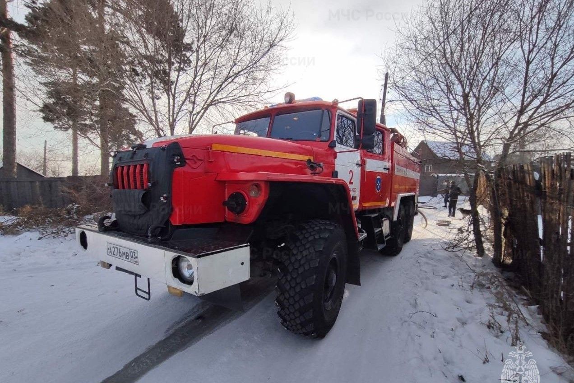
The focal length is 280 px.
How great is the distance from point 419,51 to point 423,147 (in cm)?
201

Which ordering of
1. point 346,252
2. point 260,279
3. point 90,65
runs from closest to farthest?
point 346,252 < point 260,279 < point 90,65

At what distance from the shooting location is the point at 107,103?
7289 mm

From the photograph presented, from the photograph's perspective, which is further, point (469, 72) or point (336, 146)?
point (469, 72)

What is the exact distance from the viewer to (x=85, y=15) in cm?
672

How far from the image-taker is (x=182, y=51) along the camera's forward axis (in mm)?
7410

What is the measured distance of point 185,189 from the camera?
7.07ft

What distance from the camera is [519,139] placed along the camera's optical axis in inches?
180

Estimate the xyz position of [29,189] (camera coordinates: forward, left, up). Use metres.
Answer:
(8.74, 8.12, 0.05)

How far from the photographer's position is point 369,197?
13.5 ft

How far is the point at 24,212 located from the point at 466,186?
10.3 m

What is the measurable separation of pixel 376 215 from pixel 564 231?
208 cm

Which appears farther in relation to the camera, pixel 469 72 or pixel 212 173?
pixel 469 72

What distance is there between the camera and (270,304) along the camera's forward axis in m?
3.40

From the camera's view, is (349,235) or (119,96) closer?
(349,235)

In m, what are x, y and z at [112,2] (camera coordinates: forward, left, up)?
(6.72, 4.23, 4.58)

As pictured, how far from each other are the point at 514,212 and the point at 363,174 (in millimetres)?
2131

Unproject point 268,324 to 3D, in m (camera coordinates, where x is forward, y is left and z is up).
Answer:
(2.96, 0.19, -1.41)

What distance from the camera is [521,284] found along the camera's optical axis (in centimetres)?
364

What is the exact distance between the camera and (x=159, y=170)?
2180 millimetres

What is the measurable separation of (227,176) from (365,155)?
2389 mm

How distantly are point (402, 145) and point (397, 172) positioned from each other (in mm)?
848

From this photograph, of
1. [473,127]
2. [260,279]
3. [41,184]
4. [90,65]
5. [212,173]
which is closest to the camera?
[212,173]
